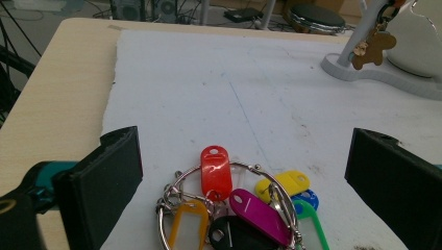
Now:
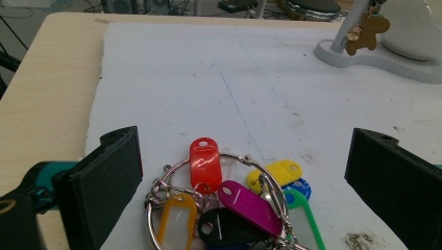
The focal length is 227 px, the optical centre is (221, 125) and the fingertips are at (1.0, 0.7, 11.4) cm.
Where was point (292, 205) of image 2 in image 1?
[300, 215]
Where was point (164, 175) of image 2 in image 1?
[175, 181]
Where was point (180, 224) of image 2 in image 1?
[192, 230]
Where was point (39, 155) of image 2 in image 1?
[52, 157]
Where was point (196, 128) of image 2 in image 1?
[206, 136]
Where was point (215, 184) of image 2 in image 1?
[225, 192]
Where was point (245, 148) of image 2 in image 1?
[254, 157]
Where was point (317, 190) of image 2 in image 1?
[324, 201]
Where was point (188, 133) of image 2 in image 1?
[198, 141]
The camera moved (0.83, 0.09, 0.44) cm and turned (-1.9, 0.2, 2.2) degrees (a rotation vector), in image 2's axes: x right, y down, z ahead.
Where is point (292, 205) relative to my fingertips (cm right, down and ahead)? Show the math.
Match in image 1: (300, 215)
Lens distortion: small
Corrected for the turn = (300, 215) rotated by (1.9, -0.2, -2.2) degrees = (301, 203)
Parallax in x = 301 − 292 = 9 px, too small to triangulate
Estimated depth ≈ 15.1 cm
Right of the camera = (x − centre x) × depth / focal length = (292 − 221) × 15.1 / 227 = 4.7 cm
Down from the camera = (y − centre y) × depth / focal length = (205 − 125) × 15.1 / 227 = 5.3 cm
Offset = (right, down, depth) − fingertips = (4.7, 5.3, 15.1) − (1.0, 0.7, 11.4) = (3.7, 4.6, 3.7) cm
Would the fingertips close on that exact spot? no
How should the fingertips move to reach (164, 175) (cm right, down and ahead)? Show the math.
Match in image 1: (175, 181)
Lens distortion: small
Corrected for the turn = (175, 181) rotated by (1.9, -0.2, -2.2) degrees = (177, 175)
Parallax in x = 177 − 164 = 13 px
Pixels from centre = 177 − 221 = -44 px
Depth = (focal length × move right − pixels from centre × move ahead) / parallax = (227 × 0.83 − (-44) × 0.44) / 13 = (188.41 − (-19.36)) / 13 = 207.77 / 13 = 16.0 cm
Right of the camera = (x − centre x) × depth / focal length = (164 − 221) × 16.0 / 227 = -4.0 cm
Down from the camera = (y − centre y) × depth / focal length = (175 − 125) × 16.0 / 227 = 3.5 cm
Offset = (right, down, depth) − fingertips = (-4.0, 3.5, 16.0) − (1.0, 0.7, 11.4) = (-5.0, 2.8, 4.6) cm
Would the fingertips close on that exact spot? no
